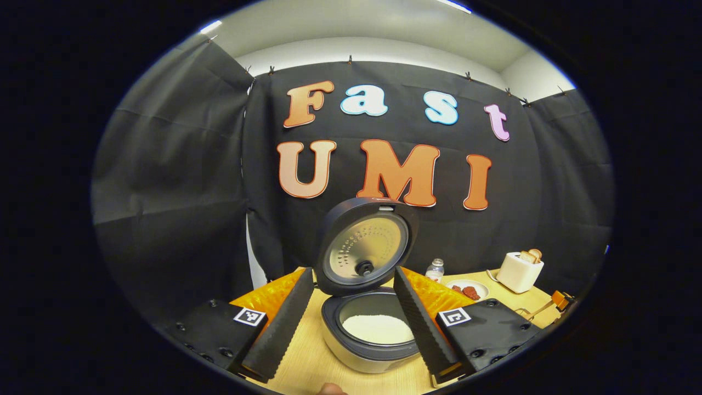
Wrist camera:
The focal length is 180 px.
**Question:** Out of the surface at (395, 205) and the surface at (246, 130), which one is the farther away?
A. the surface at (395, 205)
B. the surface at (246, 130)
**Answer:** B.

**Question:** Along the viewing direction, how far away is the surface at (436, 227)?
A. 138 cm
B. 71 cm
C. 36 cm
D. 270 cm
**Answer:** B.

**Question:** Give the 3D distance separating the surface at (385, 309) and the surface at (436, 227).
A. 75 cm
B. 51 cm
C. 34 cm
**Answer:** B.

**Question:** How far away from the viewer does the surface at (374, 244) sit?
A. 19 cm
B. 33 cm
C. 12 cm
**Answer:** B.

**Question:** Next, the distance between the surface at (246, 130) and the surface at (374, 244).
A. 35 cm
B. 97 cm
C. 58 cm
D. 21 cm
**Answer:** B.

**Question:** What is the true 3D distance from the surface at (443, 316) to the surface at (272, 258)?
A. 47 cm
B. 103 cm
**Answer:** B.

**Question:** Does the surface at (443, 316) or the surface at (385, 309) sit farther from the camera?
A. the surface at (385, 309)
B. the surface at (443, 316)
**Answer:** A.

